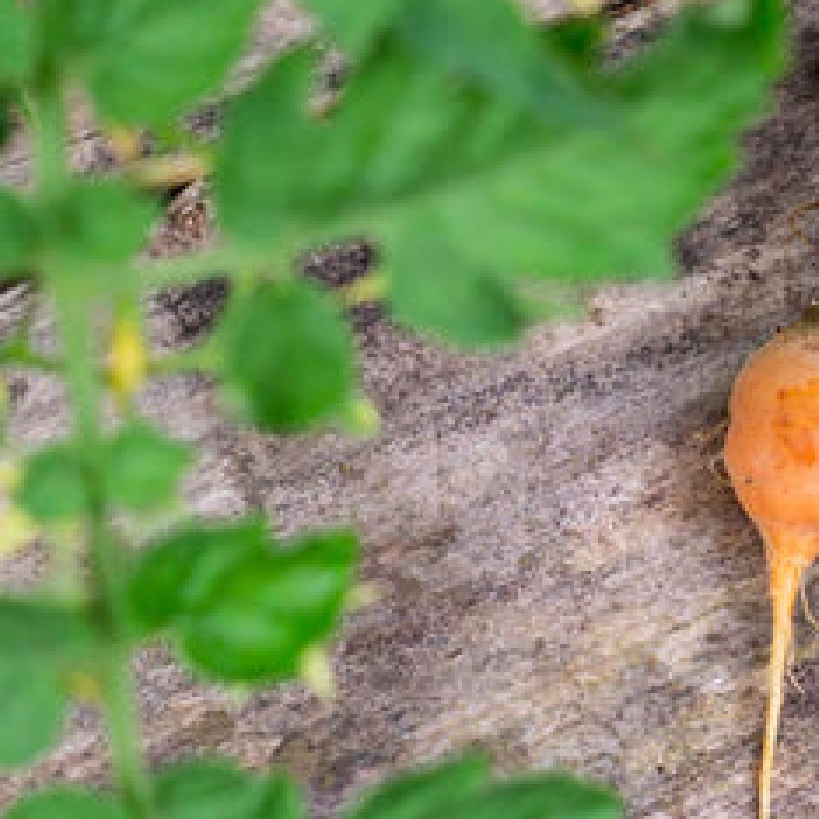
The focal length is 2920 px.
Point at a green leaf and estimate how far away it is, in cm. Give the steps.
Location: (502, 169)
Edge pixels: (222, 211), (761, 106)
Size in pixels = sqrt((761 - 222)^2 + (211 - 106)^2) = 549 px
Actual size: about 6.9 cm
Distance = focal length * actual size / size in pixels = 2920 * 6.9 / 549 = 36.7 cm
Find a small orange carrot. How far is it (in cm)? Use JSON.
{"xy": [810, 481], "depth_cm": 56.6}
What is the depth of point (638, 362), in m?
0.593
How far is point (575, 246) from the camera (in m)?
0.361
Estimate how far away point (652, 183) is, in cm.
36.4
